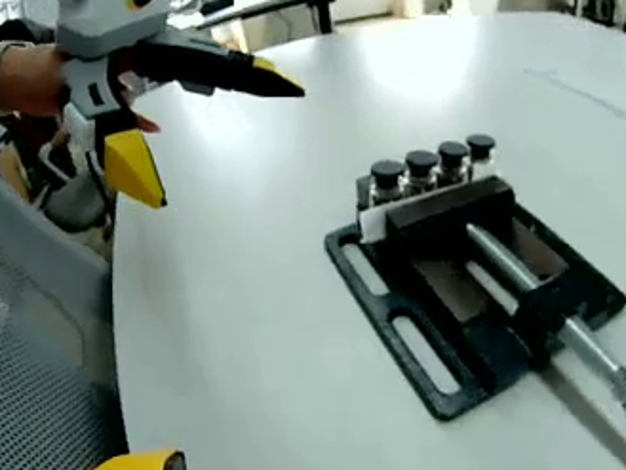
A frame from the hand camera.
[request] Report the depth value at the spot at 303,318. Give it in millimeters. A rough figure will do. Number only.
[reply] 236
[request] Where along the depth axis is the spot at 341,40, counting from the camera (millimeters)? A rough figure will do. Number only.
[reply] 753
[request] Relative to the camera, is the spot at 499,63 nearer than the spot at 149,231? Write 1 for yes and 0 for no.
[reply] 0
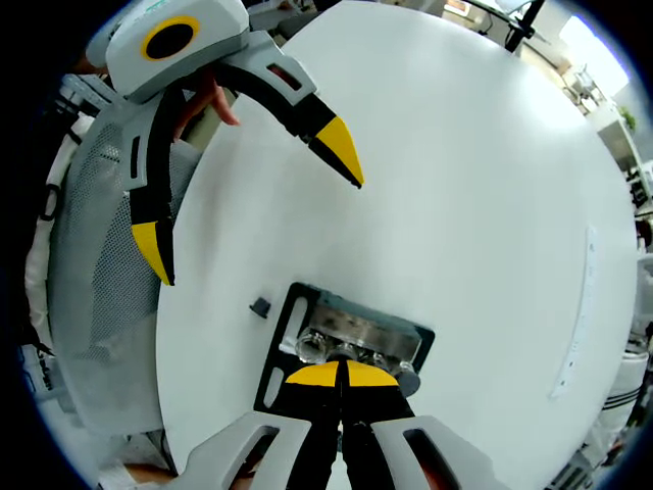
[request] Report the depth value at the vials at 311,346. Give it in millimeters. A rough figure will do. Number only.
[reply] 140
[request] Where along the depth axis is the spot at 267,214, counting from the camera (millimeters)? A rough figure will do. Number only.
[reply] 196
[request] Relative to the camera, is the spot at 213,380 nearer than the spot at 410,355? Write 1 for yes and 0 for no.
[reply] 0
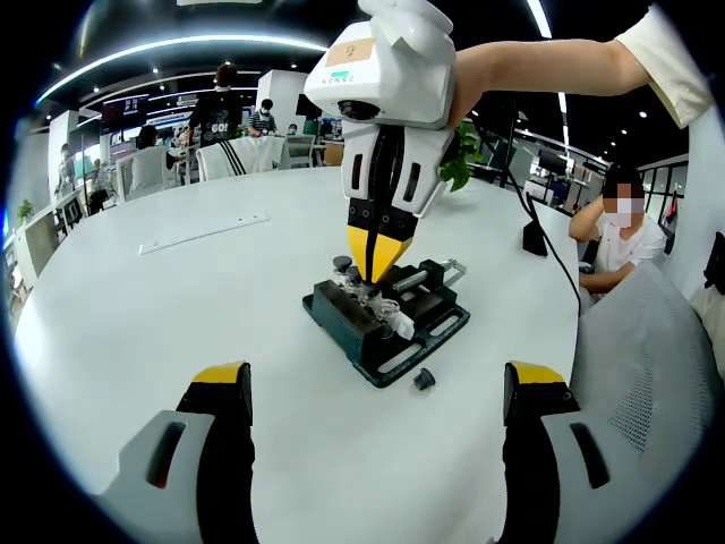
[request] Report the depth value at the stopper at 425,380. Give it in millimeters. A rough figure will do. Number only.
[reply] 180
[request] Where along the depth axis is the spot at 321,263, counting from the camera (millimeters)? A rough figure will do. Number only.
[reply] 347
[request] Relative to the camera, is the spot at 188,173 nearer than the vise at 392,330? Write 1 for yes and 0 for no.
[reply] 0
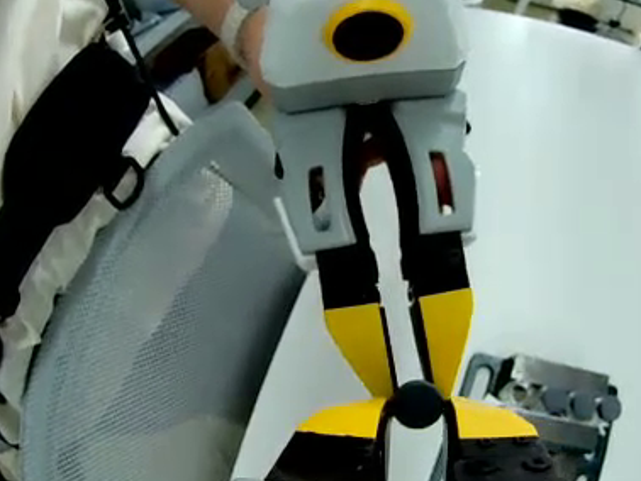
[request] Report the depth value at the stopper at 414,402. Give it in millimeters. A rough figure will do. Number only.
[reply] 116
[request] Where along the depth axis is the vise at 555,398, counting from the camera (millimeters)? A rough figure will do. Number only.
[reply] 185
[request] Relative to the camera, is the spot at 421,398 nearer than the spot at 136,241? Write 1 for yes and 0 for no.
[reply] 1
